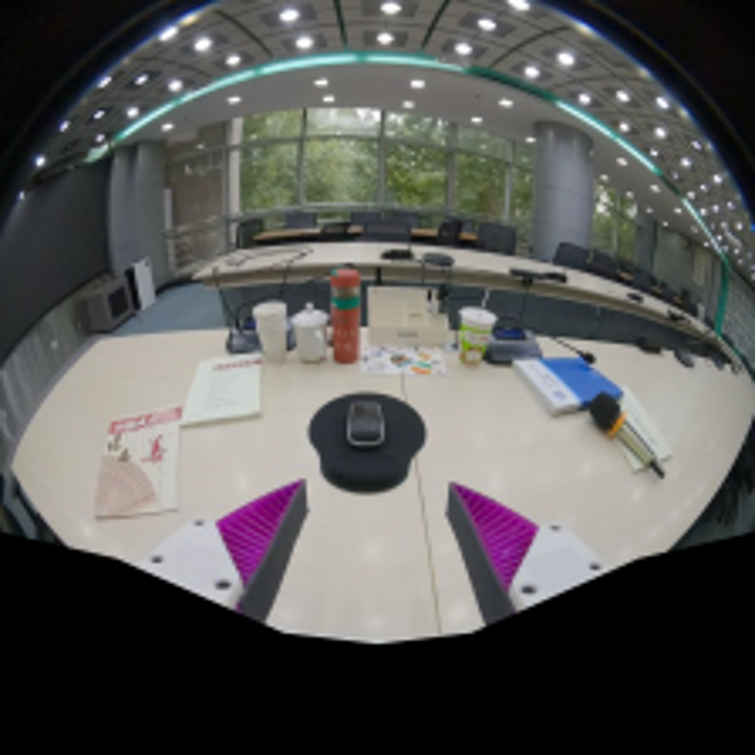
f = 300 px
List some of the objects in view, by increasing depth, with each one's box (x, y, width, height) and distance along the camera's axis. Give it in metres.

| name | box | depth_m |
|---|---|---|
| black mouse pad | [310, 394, 115, 98] | 0.448 |
| white notepad | [182, 354, 78, 71] | 0.598 |
| red bottle | [330, 270, 31, 94] | 0.620 |
| white lidded mug | [253, 300, 33, 64] | 0.639 |
| white paper cup | [458, 307, 41, 60] | 0.653 |
| white lidded mug | [293, 303, 34, 58] | 0.657 |
| blue folder | [543, 357, 81, 51] | 0.663 |
| colorful sticker sheet | [361, 344, 84, 34] | 0.741 |
| black microphone | [212, 266, 48, 88] | 0.763 |

